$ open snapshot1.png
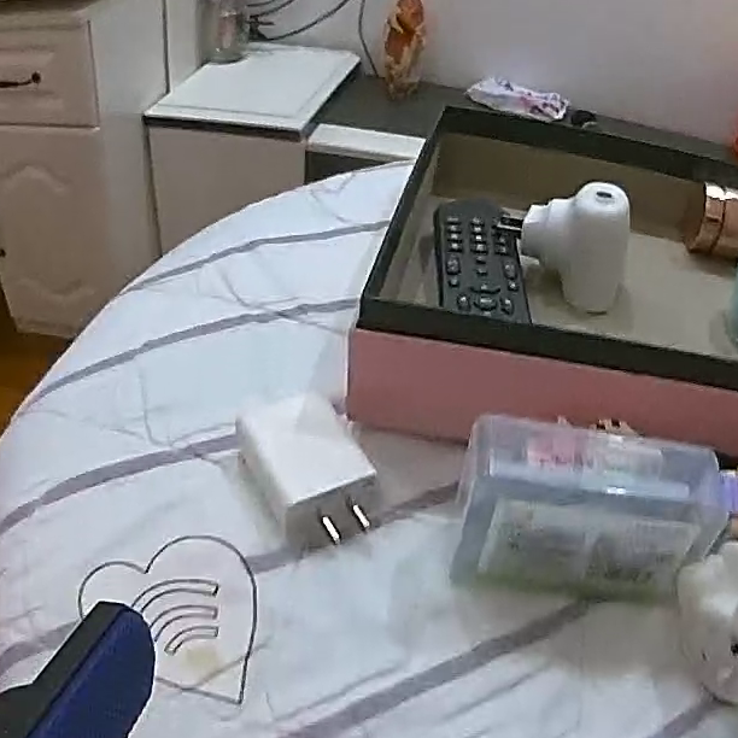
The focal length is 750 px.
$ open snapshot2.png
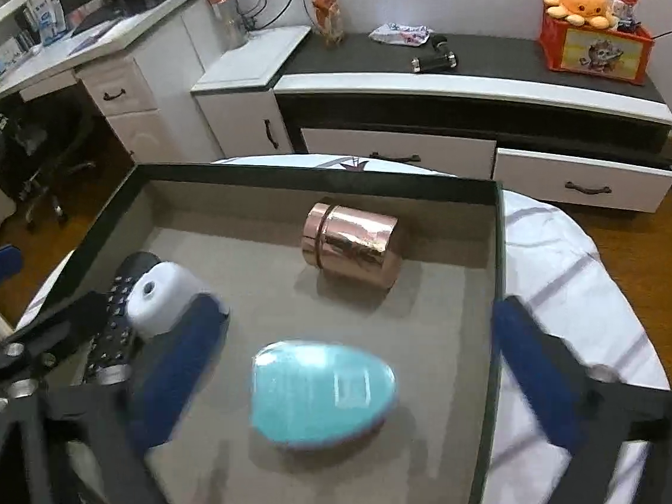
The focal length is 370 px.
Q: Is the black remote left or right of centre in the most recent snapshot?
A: Left.
